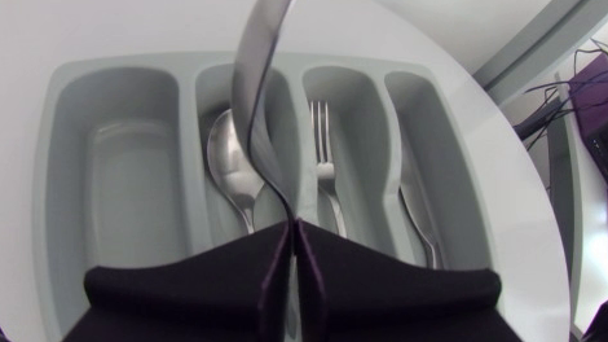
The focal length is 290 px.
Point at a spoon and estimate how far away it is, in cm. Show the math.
Pixel: (238, 182)
Edge pixels: (213, 125), (253, 212)
Span in pixels = sqrt((253 - 213)**2 + (212 - 125)**2) = 96 px
True span ~ 6.2 cm
Depth = focal length * true span / span in pixels = 290 * 6.2 / 96 = 18.7 cm
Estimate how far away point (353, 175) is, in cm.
22.0
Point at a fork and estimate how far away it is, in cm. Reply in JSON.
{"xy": [318, 106], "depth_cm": 21.7}
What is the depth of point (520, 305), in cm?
22.6
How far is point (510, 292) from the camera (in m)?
0.230
